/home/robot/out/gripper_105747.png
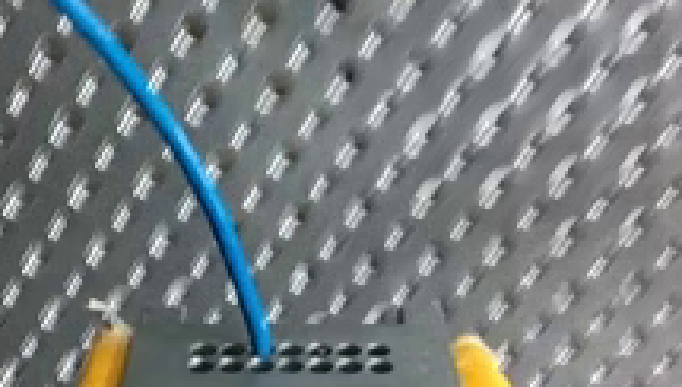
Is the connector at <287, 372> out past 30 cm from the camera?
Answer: nope
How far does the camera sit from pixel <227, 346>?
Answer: Pixel <227, 346> sits about 12.3 cm away.
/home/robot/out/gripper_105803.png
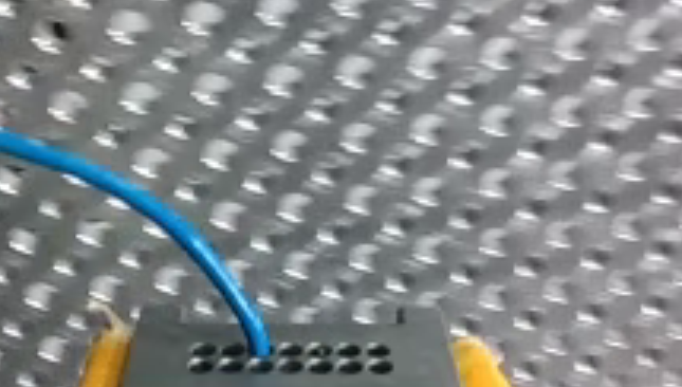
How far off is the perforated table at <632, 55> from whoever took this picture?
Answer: The camera is 26.8 cm from the perforated table at <632, 55>.
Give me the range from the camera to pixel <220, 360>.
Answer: Around 11.9 cm.
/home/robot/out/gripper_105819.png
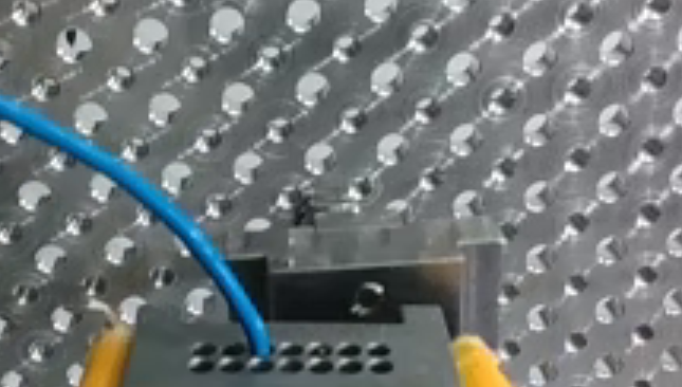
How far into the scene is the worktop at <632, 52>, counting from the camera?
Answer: 25.4 cm or so.
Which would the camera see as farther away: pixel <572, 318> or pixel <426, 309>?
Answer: The more distant is pixel <572, 318>.
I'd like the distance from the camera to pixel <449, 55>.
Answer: Close to 25.1 cm.
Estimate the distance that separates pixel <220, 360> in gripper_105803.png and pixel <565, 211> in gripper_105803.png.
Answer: Best guess: 18.8 cm.
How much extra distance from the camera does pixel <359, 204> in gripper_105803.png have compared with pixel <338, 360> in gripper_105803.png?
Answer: Pixel <359, 204> in gripper_105803.png sits 16.1 cm further back.
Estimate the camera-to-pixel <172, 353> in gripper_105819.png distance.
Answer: Approximately 12.0 cm.
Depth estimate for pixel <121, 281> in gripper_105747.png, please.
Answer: The camera is 28.9 cm from pixel <121, 281> in gripper_105747.png.
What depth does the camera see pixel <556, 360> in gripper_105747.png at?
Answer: It's 30.9 cm away.
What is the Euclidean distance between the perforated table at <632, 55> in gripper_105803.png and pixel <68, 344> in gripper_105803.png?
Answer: My estimate is 18.6 cm.
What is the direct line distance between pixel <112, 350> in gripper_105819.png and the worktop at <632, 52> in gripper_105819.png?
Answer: approx 17.8 cm
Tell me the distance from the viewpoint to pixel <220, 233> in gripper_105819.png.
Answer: Roughly 26.6 cm.
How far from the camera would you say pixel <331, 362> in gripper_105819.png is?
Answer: I'd estimate 11.8 cm.
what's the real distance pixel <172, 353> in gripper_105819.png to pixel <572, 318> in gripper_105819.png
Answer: 18.9 cm
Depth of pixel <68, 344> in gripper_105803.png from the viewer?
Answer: Roughly 29.2 cm.
